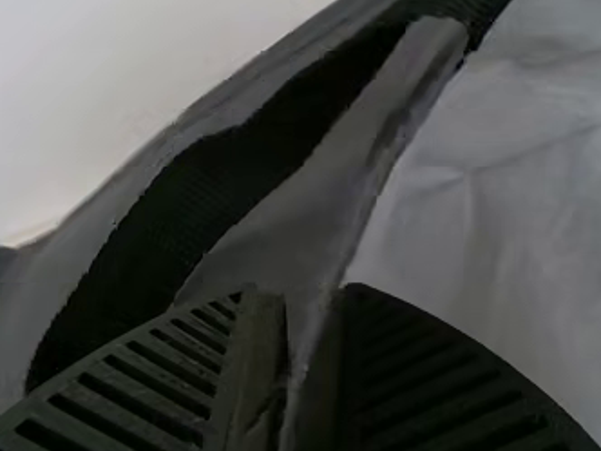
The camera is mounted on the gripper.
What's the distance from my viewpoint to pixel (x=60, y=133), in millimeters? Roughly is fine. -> 522
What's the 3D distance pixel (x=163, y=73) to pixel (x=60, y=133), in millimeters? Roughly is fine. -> 91
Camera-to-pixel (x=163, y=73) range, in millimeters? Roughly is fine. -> 498
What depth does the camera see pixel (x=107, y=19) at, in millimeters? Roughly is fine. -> 457
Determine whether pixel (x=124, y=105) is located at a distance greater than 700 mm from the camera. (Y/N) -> N
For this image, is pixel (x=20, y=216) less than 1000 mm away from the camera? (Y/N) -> Y
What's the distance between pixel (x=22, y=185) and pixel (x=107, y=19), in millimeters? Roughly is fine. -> 167
